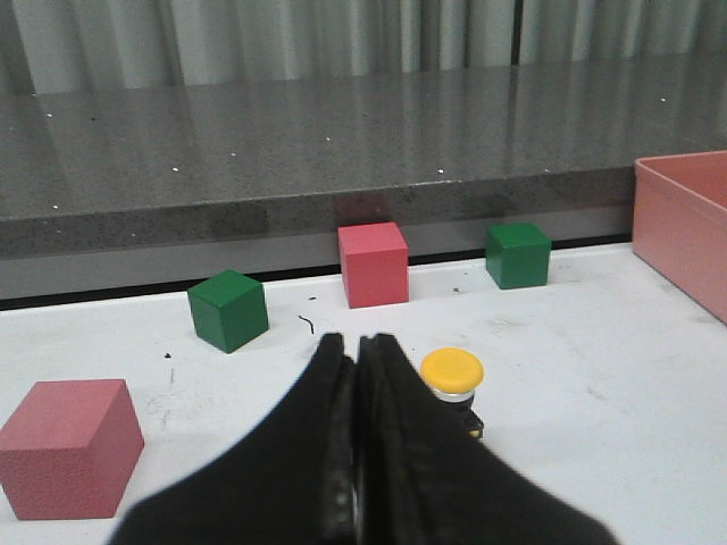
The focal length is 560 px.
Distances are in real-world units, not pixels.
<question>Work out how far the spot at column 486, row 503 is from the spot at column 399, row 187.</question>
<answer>roughly 20.2 inches</answer>
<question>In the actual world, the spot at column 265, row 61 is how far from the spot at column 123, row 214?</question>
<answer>roughly 26.8 inches</answer>
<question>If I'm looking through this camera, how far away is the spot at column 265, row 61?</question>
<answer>roughly 44.3 inches</answer>
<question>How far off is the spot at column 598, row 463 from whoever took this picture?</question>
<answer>roughly 14.3 inches</answer>
